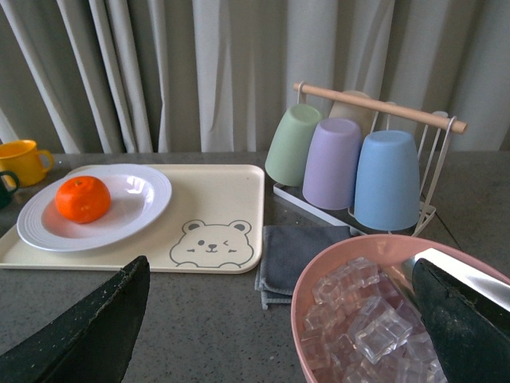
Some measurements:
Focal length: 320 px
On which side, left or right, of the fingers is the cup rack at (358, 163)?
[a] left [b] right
b
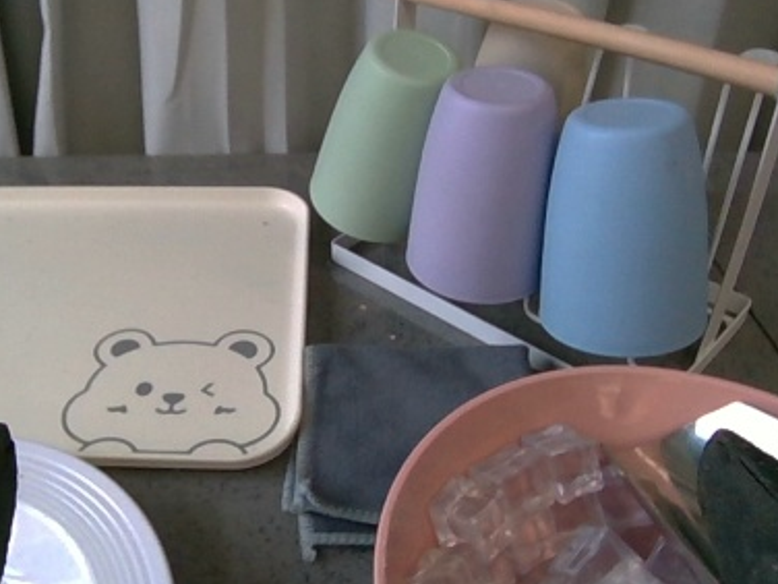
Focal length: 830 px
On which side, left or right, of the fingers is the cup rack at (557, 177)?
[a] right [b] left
a
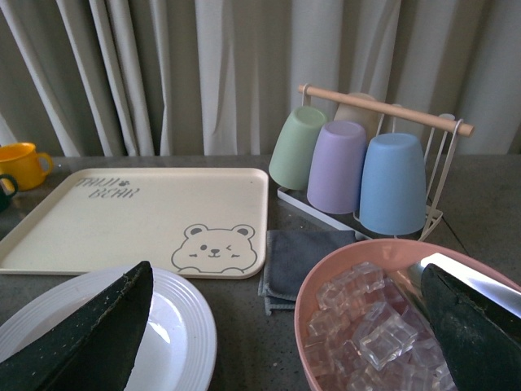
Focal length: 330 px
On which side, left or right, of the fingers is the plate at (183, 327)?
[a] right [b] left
b
